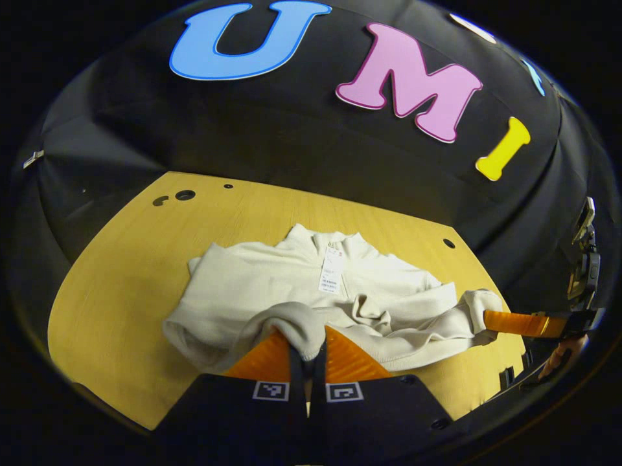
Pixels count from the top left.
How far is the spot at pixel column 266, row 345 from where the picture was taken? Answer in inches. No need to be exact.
The spot at pixel column 266, row 345 sits about 4 inches away.
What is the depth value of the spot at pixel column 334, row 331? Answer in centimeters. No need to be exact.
Its depth is about 12 centimeters.
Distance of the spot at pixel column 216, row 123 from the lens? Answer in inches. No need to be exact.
I'd estimate 15 inches.
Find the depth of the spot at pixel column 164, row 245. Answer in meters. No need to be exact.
Its depth is about 0.33 meters.
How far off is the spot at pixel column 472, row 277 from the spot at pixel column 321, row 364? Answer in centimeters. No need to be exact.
roughly 62 centimeters
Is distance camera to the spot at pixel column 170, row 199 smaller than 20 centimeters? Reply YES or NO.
NO
